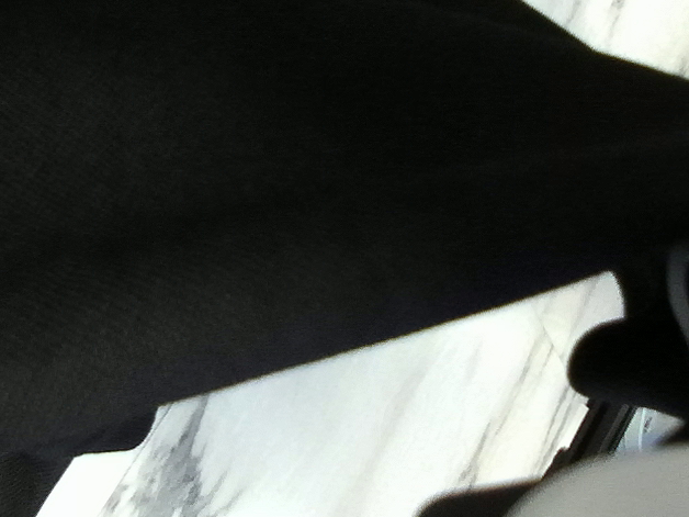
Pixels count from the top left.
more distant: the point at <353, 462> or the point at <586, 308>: the point at <586, 308>
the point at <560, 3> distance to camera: 42 cm
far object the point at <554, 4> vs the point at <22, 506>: the point at <554, 4>
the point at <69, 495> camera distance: 30 cm
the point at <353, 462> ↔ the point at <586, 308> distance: 17 cm
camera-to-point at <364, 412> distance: 41 cm
